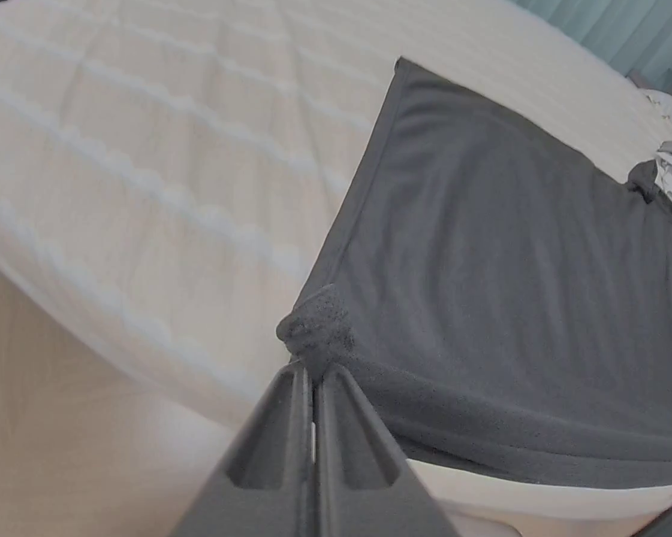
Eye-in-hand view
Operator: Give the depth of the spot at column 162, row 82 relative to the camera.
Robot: It's 21.3 cm away.
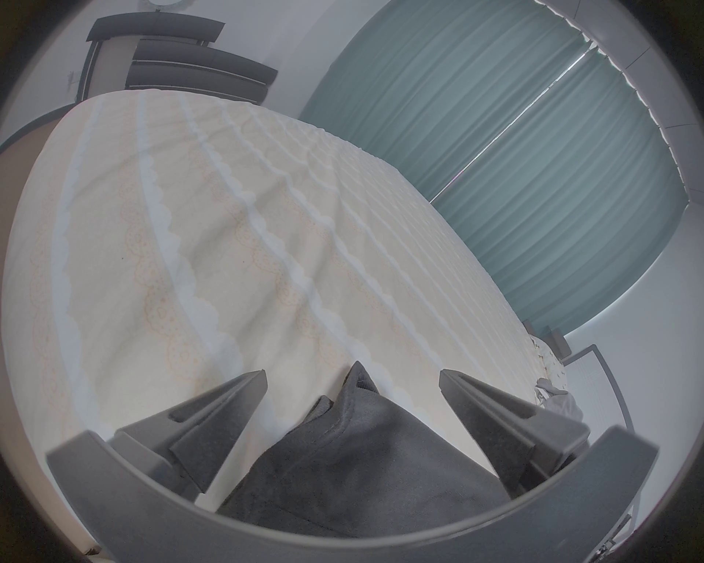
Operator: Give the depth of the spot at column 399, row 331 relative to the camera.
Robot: It's 18.5 cm away.
